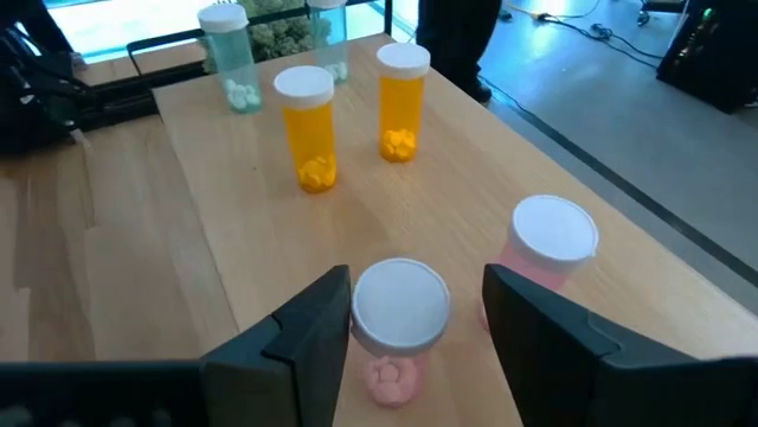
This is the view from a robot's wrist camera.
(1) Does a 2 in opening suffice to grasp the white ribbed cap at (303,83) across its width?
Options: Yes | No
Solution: Yes
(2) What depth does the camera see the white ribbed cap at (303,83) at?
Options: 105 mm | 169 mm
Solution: 169 mm
